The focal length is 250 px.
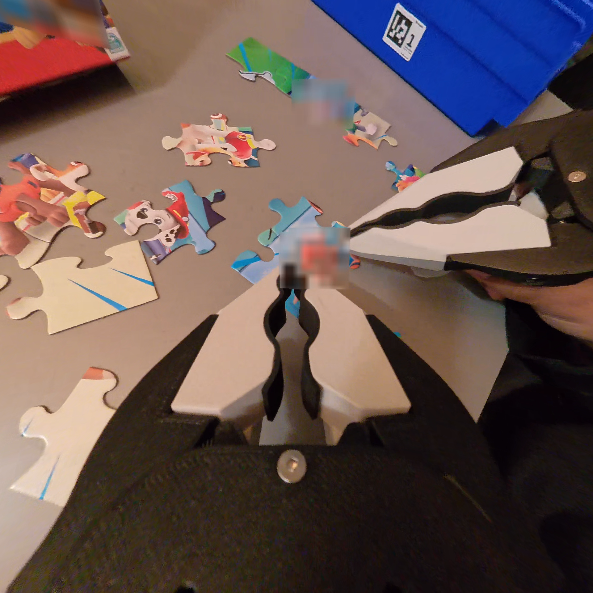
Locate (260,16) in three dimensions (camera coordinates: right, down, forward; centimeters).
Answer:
(-3.9, -30.9, 27.5)

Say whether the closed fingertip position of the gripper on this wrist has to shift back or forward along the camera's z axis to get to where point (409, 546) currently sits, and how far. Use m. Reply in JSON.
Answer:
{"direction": "back", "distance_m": 0.112}

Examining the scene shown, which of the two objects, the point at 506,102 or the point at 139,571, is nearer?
the point at 139,571

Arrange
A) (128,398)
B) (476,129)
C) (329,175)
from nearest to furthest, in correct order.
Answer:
1. (128,398)
2. (329,175)
3. (476,129)

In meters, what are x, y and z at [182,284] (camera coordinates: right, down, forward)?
(-0.075, -0.008, 0.164)

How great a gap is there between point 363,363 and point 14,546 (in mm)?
173

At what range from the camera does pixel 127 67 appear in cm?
21.1

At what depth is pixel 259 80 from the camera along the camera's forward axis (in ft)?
0.796

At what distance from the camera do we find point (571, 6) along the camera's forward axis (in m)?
0.293

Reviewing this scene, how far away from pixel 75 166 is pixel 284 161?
0.152 metres

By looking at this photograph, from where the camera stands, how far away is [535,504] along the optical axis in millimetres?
160

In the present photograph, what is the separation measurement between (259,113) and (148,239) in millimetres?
159

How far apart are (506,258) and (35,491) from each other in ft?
0.809

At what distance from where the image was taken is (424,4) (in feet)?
0.788

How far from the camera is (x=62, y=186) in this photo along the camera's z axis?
0.545ft

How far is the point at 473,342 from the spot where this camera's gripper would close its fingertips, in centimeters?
15.7

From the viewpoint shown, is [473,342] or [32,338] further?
[473,342]

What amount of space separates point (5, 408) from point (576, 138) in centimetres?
30.8

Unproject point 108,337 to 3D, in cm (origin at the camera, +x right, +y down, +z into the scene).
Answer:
(-10.9, 2.4, 14.4)

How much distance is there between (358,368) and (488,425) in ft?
0.693

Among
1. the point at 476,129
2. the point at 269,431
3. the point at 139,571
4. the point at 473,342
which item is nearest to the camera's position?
the point at 139,571

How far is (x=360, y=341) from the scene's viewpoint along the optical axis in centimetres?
8.6

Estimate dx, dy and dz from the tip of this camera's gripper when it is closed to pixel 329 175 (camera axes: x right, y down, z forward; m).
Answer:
(0.030, -0.094, 0.070)

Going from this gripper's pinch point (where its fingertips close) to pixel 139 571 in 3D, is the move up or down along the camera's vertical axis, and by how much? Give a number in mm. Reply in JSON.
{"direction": "down", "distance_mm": 56}

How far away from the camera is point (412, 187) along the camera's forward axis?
0.487ft

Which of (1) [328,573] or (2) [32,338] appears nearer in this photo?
(1) [328,573]

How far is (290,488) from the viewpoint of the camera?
4.7cm
